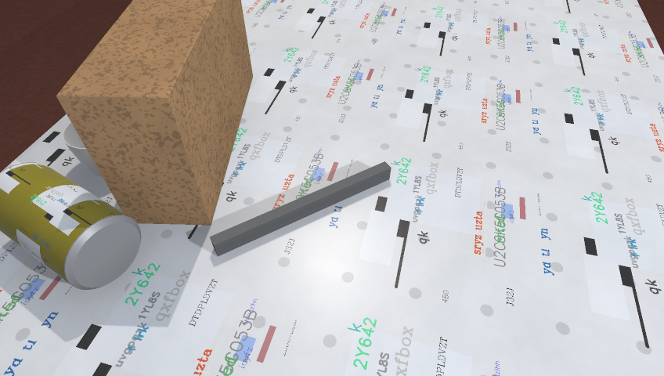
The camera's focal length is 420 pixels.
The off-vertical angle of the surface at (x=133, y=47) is 90 deg.
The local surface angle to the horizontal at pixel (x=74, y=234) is 17 deg.
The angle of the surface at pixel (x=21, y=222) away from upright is 47 deg.
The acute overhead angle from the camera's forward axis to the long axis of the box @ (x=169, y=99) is 2 deg.
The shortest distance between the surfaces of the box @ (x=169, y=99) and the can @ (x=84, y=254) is 8mm.
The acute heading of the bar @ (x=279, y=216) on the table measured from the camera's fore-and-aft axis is 60 deg.
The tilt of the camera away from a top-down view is 43 deg.
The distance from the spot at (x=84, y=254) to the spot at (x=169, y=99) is 135mm.
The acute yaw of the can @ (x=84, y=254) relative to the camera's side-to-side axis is 32 deg.
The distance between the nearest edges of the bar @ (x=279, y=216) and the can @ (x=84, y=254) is 57mm.
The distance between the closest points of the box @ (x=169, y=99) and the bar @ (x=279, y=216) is 25mm.
